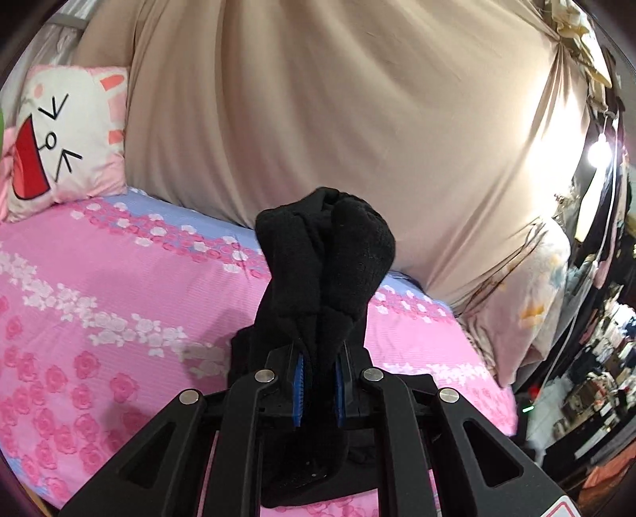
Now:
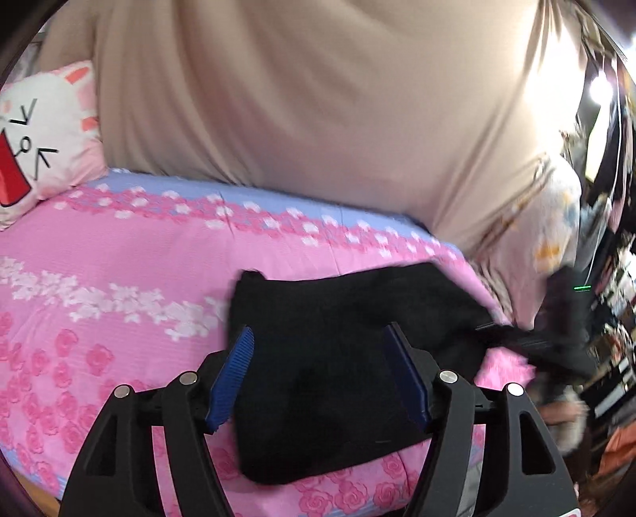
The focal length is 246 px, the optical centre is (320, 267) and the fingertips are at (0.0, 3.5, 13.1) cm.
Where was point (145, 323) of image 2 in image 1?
[169, 359]
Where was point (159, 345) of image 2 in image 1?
[184, 382]
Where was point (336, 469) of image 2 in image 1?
[340, 495]
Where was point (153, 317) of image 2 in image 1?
[177, 354]
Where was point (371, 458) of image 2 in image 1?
[368, 488]
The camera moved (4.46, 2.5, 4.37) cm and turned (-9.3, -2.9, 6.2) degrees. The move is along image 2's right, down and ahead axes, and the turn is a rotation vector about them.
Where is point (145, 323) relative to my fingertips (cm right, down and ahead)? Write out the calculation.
In image 1: (169, 359)
Lens distortion: too large to triangulate
Estimated depth ≈ 23.4 cm
Right of the camera ≈ -21.0 cm
Down from the camera ≈ 6.7 cm
From the fingertips = (right, down, depth) - fingertips = (-21.0, 6.7, 23.4) - (0.0, 3.5, 13.1) = (-21.0, 3.2, 10.3) cm
Between the fingers? no
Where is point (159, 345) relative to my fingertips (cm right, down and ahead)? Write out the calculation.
In image 1: (184, 382)
Lens distortion: too large to triangulate
Estimated depth ≈ 22.4 cm
Right of the camera ≈ -18.2 cm
Down from the camera ≈ 8.8 cm
From the fingertips = (right, down, depth) - fingertips = (-18.2, 8.8, 22.4) - (0.0, 3.5, 13.1) = (-18.2, 5.3, 9.3) cm
Between the fingers? no
